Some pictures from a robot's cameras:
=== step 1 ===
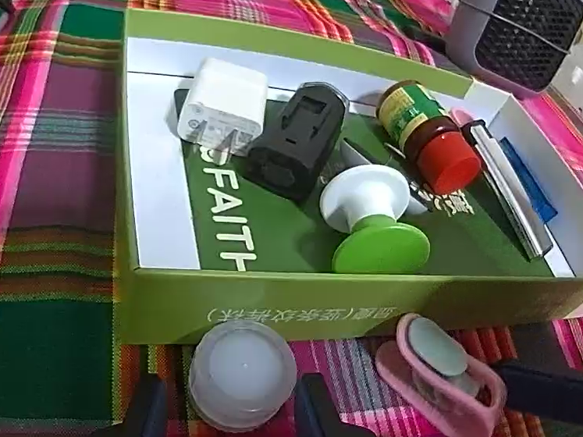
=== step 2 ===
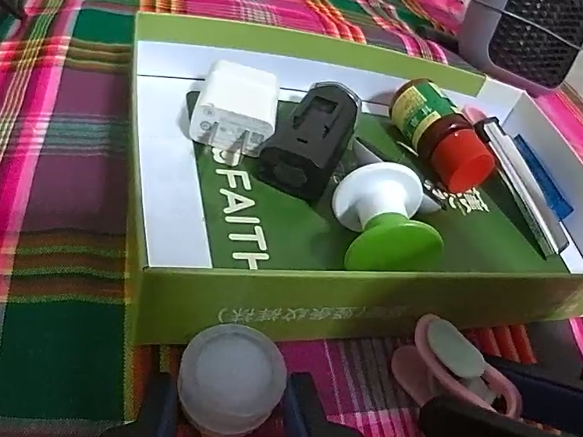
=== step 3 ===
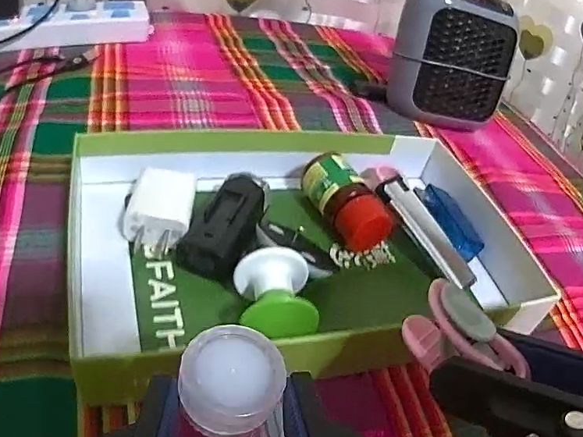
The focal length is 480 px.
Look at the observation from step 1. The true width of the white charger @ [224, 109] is 31 millimetres.
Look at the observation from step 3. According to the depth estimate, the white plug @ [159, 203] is 237 millimetres from the camera.
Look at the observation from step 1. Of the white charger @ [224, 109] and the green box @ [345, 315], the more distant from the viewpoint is the white charger.
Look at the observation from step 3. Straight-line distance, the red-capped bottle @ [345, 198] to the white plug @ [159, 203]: 97 millimetres.
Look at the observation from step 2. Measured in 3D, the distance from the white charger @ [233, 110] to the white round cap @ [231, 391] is 109 millimetres.
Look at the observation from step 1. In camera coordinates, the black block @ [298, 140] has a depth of 177 millimetres.
